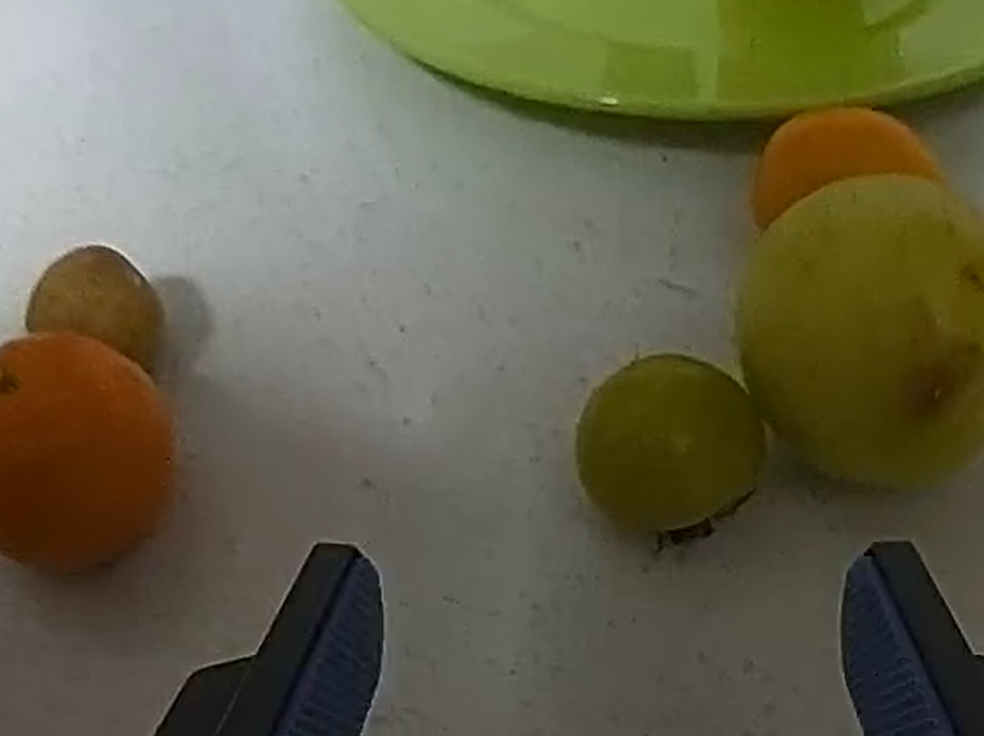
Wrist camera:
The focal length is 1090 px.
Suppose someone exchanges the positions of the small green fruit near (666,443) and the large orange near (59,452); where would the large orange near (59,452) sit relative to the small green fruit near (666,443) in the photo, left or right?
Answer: right
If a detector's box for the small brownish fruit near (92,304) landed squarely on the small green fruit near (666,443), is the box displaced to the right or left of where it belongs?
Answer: right
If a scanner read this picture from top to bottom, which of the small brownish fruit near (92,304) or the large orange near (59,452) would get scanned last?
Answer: the large orange
